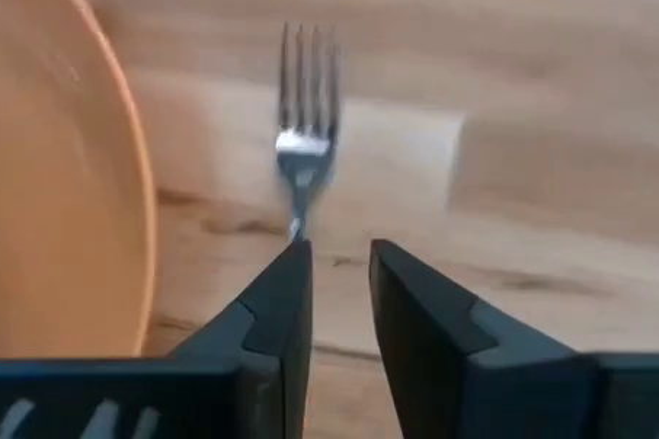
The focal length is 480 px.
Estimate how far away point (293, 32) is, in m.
0.171
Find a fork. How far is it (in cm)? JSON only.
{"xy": [304, 112], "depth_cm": 17.2}
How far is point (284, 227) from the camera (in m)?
0.175
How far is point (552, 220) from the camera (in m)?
0.159
